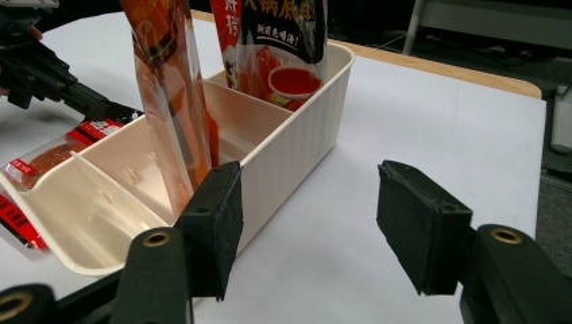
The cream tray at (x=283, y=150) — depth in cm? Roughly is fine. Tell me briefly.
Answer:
About 19 cm.
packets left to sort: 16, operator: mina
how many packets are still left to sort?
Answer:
there are 16 packets left to sort.
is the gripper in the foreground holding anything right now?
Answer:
no, its jaws are open and there's nothing between them.
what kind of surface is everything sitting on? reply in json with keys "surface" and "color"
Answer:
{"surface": "table", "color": "white"}
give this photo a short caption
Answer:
food packets in a divided bin
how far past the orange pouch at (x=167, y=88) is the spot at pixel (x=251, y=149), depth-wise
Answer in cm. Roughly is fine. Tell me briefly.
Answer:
Just about 18 cm.
